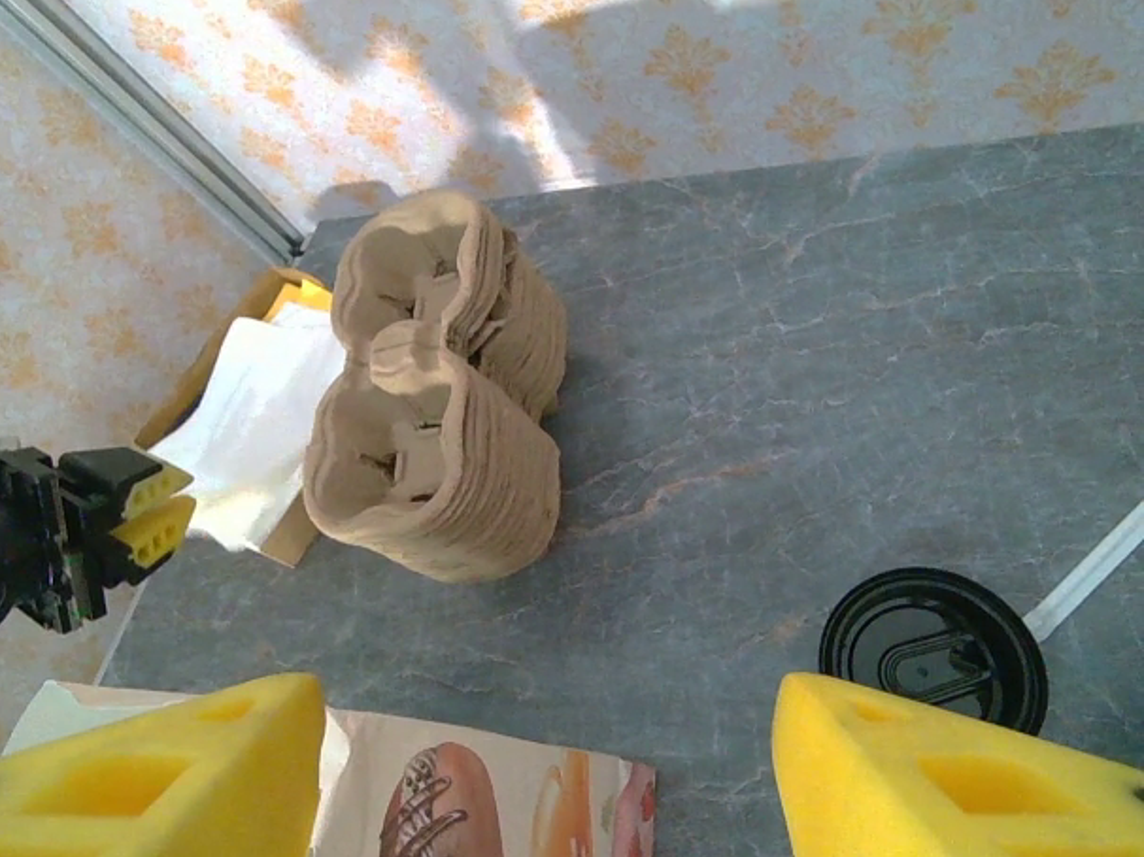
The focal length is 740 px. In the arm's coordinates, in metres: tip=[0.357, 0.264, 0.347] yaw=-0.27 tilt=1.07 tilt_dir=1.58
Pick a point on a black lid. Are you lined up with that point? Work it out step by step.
Black lid: at (924, 635)
Going straight down, the gripper lands at: (858, 837)
Gap right in the picture ≈ 0.049 m
Gap up in the picture ≈ 0.080 m
Picture right, in the arm's axes = (cos(yaw), sin(yaw)) = (cos(-0.27), sin(-0.27)) = (0.964, -0.267)
Picture up, in the arm's axes = (-sin(yaw), cos(yaw)) = (0.267, 0.964)
Move = gap right · picture right + gap up · picture up = 0.049 · (0.964, -0.267) + 0.080 · (0.267, 0.964) = (0.069, 0.064) m
Goal = tip + move = (0.357, 0.264) + (0.069, 0.064) = (0.426, 0.328) m
Distance to move = √(0.069² + 0.064²) = 0.094 m
Lined up (within 0.02 m)? 0.094 ≥ 0.02, so no
